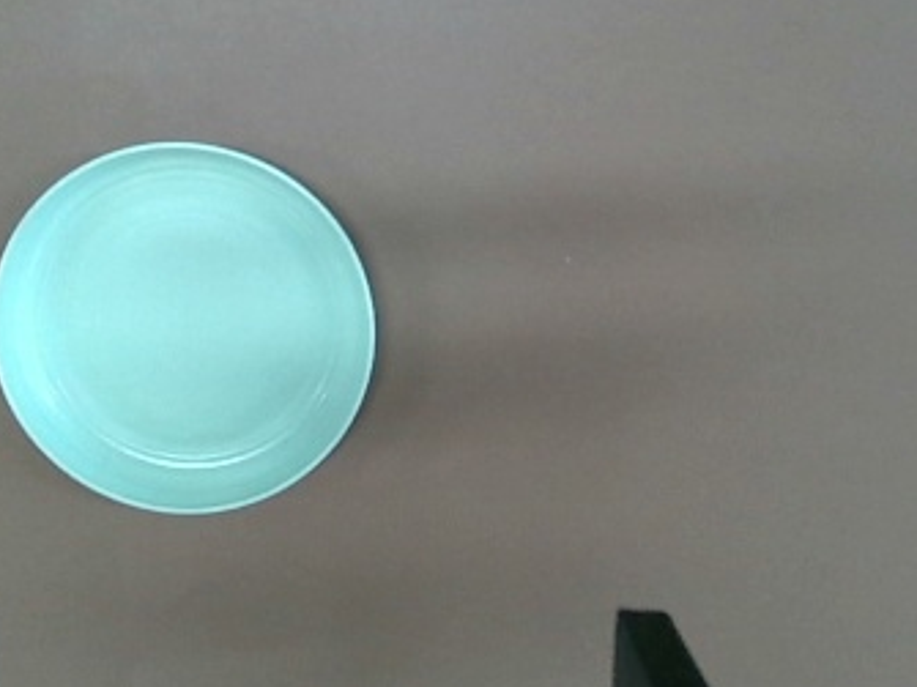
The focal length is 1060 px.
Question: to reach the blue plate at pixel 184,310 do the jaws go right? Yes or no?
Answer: No.

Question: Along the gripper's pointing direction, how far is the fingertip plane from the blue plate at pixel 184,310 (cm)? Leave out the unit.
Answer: 40.1

